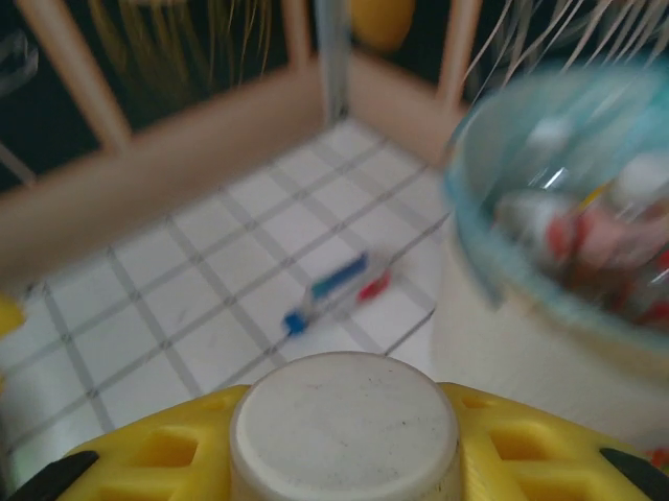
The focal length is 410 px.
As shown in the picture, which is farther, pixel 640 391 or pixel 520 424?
pixel 640 391

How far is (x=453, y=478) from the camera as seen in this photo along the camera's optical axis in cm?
6.4

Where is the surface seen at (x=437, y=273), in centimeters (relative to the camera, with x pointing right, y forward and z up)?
(14.6, 58.6, -2.7)

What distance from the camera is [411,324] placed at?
0.54 meters

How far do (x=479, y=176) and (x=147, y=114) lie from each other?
1.714 feet

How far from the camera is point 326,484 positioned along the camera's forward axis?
60 millimetres

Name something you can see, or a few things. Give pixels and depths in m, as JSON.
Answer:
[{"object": "white cap", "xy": [345, 418], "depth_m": 0.070}]

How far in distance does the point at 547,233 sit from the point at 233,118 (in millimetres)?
584

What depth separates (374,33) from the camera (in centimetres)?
69.9

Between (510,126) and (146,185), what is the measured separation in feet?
1.91

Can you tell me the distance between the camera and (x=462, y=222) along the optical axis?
0.25 meters

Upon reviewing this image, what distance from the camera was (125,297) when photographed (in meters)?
0.59

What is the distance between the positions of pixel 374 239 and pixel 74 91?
1.520 ft

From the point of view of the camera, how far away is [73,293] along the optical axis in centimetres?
59.8

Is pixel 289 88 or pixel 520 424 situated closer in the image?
pixel 520 424

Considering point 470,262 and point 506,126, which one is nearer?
point 470,262

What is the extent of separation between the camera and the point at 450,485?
0.208 ft

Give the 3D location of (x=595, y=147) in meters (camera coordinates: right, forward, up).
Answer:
(0.240, 0.375, 0.098)
